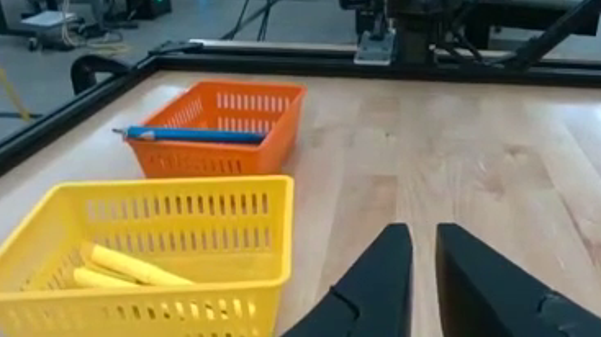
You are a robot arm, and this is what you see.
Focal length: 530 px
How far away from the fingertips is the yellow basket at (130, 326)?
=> Approx. 8.6 in.
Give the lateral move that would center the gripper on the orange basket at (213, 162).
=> 5.4 in to the left.
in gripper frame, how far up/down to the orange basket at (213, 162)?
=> 3.4 in down.
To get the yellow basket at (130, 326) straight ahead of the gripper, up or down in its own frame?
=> Down.
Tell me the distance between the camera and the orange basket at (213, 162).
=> Approx. 16.0 in.
